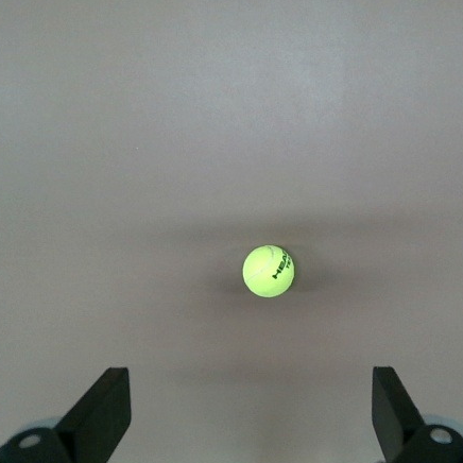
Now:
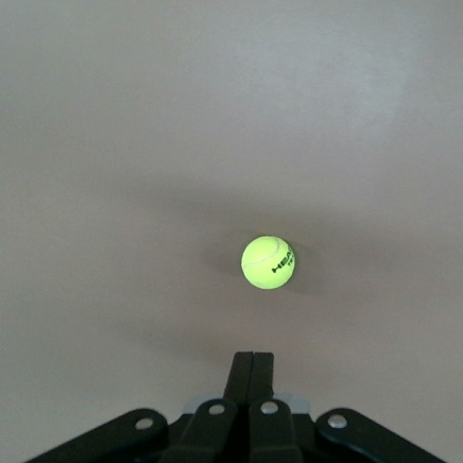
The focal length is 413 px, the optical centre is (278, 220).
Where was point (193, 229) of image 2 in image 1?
[191, 262]
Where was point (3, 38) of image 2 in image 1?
out of view
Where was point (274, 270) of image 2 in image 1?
[275, 276]
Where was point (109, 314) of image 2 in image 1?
[138, 365]
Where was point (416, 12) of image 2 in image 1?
out of view
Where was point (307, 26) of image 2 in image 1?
[237, 43]
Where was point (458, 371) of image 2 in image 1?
out of view
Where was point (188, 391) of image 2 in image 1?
[233, 416]
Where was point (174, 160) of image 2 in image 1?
[154, 203]
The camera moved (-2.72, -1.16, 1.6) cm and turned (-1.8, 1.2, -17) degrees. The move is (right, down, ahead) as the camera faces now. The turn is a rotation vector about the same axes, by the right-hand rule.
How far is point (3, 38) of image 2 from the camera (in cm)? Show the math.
Match in image 1: out of view, so can't triangulate
Depth by eye ≈ 51.2 cm
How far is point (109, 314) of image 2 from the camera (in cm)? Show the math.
Match in image 1: (138, 365)
Lens distortion: small
Corrected for the turn = (138, 365) rotated by (1.8, -1.2, 17) degrees = (95, 304)
Parallax in x = 95 − 109 = -14 px
Pixels from centre = 95 − 278 = -183 px
Depth = (focal length × move right − pixels from centre × move ahead) / parallax = (413 × (-2.72) − (-183) × 1.6) / (-14) = (-1123.36 − (-292.8)) / (-14) = -830.56 / (-14) = 59.3 cm
